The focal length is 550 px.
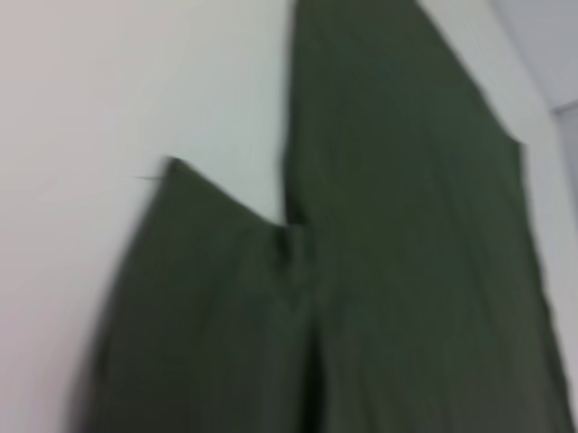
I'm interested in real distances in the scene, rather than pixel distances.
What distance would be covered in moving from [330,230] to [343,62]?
0.579 feet

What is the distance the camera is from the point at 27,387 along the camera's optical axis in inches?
7.17

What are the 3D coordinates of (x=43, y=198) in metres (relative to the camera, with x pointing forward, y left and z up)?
(0.206, 0.088, 0.008)

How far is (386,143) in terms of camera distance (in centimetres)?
48.7

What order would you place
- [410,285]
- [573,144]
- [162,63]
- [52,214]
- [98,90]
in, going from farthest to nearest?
[573,144] > [410,285] > [162,63] > [98,90] > [52,214]

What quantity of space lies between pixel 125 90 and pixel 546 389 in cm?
60.4

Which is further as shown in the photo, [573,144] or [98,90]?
[573,144]

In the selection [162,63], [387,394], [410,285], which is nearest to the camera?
[162,63]

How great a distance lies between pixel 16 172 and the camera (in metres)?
0.200

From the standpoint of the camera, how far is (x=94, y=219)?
0.221 m

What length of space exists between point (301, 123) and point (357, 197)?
7.3cm

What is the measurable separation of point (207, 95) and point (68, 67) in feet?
0.281

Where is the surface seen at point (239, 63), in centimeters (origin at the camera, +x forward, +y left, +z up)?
(34.0, 2.6, 9.7)

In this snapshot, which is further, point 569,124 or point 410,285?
point 569,124

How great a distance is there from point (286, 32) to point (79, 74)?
203 mm

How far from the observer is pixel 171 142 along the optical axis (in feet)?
0.884

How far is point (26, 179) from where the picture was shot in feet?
0.664

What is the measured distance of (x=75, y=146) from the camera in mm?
224

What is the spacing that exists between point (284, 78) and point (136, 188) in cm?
17.5

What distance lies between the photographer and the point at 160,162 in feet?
0.849

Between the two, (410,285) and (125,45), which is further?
(410,285)

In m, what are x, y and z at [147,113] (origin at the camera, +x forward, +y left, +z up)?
(0.262, 0.064, 0.051)

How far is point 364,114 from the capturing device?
0.468m
